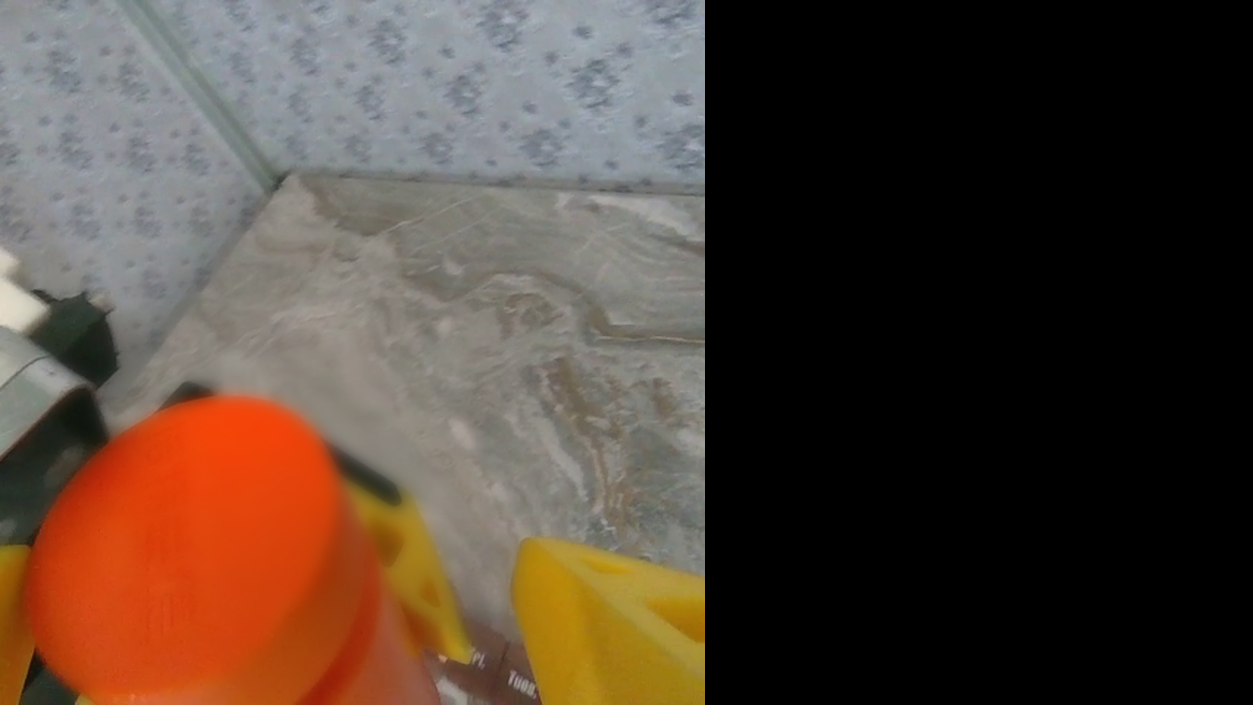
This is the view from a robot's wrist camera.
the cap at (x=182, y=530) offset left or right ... Left by 0.5 inches
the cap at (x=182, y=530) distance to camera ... 3.1 inches
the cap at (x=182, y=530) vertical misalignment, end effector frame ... Up by 0.6 inches
